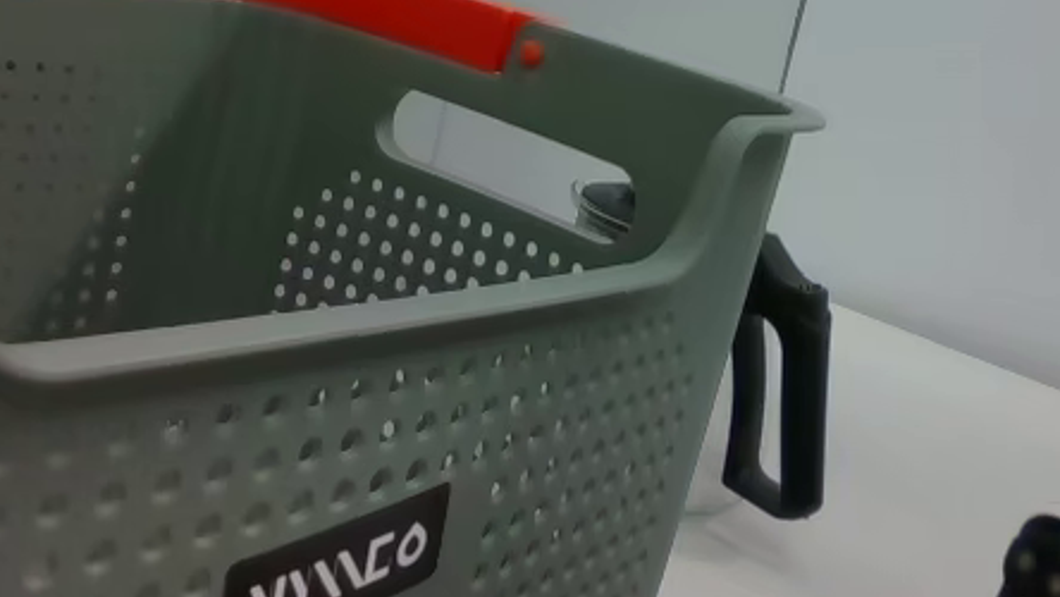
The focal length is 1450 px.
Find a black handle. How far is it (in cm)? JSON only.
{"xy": [786, 299], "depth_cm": 55.7}
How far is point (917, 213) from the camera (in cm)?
97.8
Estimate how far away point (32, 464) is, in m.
0.218
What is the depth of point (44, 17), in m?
0.473
